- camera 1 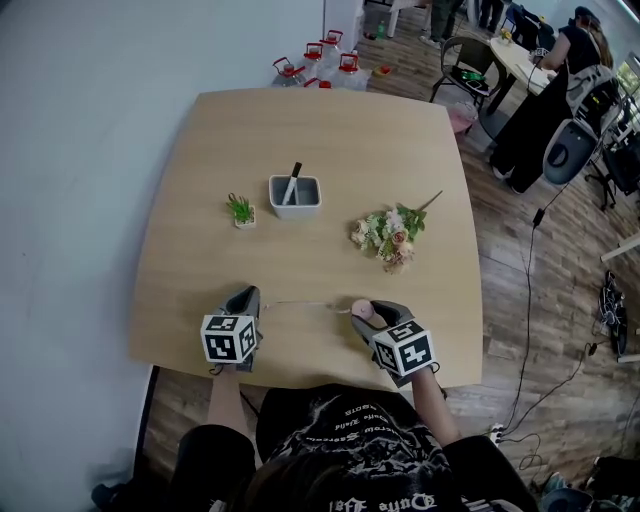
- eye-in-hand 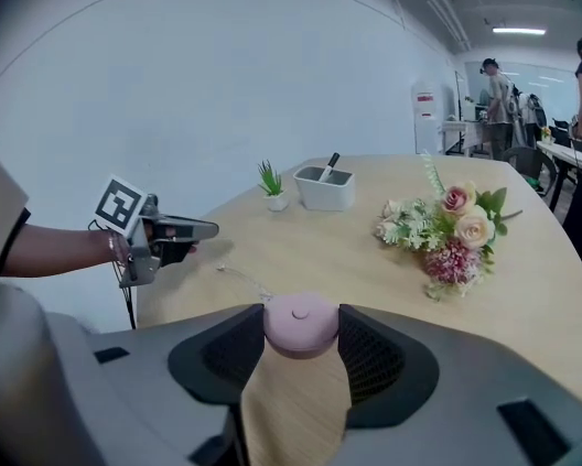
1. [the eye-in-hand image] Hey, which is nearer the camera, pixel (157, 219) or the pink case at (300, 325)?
the pink case at (300, 325)
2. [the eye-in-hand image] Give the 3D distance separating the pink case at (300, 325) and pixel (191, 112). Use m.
approx. 0.968m
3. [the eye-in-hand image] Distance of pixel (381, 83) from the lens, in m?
approx. 1.123m
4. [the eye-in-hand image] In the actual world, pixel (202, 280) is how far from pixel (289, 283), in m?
approx. 0.181m
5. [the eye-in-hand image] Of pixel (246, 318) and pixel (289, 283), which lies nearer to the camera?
pixel (246, 318)
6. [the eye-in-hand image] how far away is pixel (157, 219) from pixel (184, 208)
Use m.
approx. 0.684m
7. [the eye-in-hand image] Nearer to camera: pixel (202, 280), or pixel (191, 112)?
pixel (202, 280)
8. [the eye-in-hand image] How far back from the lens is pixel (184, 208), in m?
approx. 0.788m
